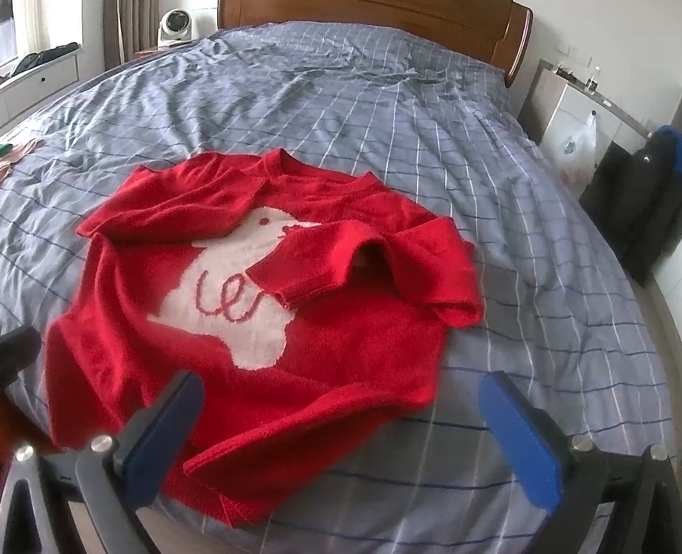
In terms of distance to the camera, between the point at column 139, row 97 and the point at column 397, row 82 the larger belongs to the point at column 397, row 82.
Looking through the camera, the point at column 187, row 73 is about 75.5 cm away.
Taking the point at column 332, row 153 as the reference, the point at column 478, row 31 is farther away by 78.2 cm.
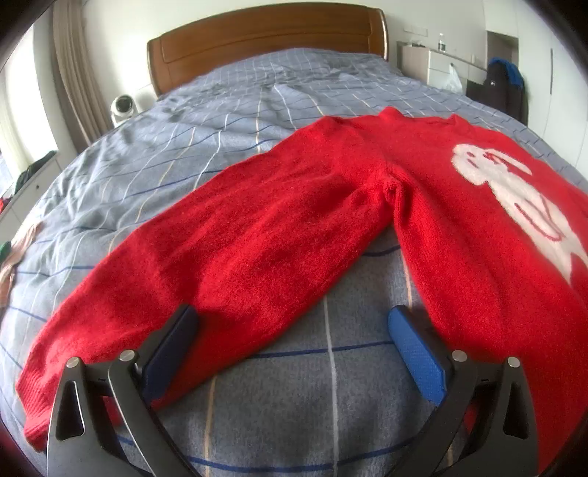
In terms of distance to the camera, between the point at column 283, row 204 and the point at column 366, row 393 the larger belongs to the point at column 283, row 204.
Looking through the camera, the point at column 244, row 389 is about 7.1 cm away.
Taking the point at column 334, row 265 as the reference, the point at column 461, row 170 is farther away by 4.5 cm.
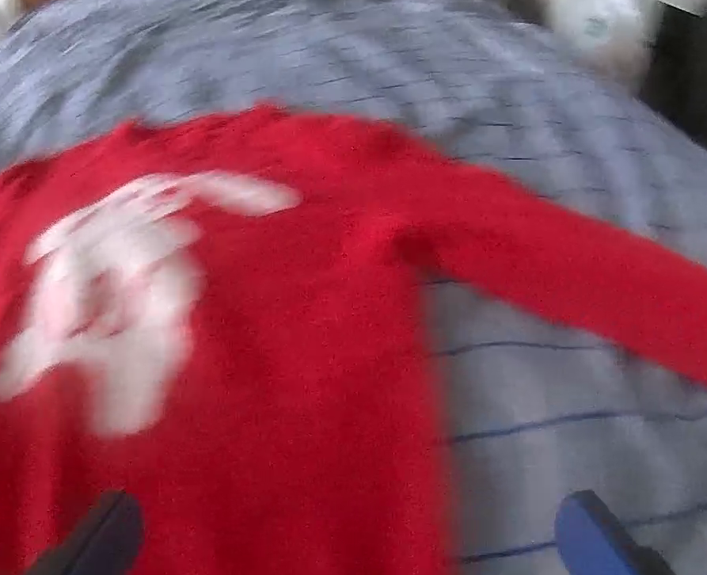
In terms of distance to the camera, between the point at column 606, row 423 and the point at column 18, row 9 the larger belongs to the point at column 18, row 9.
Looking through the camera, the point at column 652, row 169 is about 37.6 cm away.
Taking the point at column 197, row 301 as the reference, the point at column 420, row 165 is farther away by 10.4 cm.
